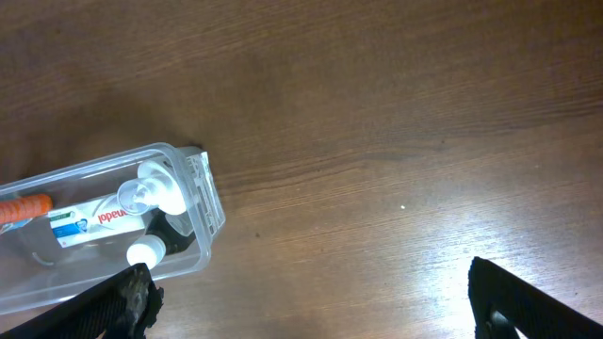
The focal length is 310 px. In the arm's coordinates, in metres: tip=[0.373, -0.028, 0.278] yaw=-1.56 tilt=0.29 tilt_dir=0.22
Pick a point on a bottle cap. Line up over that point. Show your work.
Bottle cap: pixel (147, 249)
Going straight down, the gripper lands at: (314, 163)
Gap right in the picture ≈ -0.155 m
Gap up in the picture ≈ -0.069 m
Picture right, in the arm's axes = (cos(yaw), sin(yaw)) = (cos(-1.56), sin(-1.56)) = (0.011, -1.000)
Picture up, in the arm's axes = (-sin(yaw), cos(yaw)) = (1.000, 0.011)
Move = gap right * picture right + gap up * picture up = -0.155 * (0.011, -1.000) + (-0.069) * (1.000, 0.011) = (-0.071, 0.154) m
Goal = tip + move = (0.373, -0.028) + (-0.071, 0.154) = (0.302, 0.126) m
Distance to move = sqrt((-0.071)^2 + 0.154^2) = 0.170 m
Already lined up (within 0.02 m)? 0.170 >= 0.02, so no
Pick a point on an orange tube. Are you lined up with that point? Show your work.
Orange tube: pixel (32, 206)
Going straight down, the gripper lands at: (314, 163)
Gap right in the picture ≈ -0.355 m
Gap up in the picture ≈ -0.057 m
Picture right, in the arm's axes = (cos(yaw), sin(yaw)) = (cos(-1.56), sin(-1.56)) = (0.011, -1.000)
Picture up, in the arm's axes = (-sin(yaw), cos(yaw)) = (1.000, 0.011)
Move = gap right * picture right + gap up * picture up = -0.355 * (0.011, -1.000) + (-0.057) * (1.000, 0.011) = (-0.061, 0.354) m
Goal = tip + move = (0.373, -0.028) + (-0.061, 0.354) = (0.312, 0.326) m
Distance to move = sqrt((-0.061)^2 + 0.354^2) = 0.359 m
Lined up (within 0.02 m)? 0.359 >= 0.02, so no
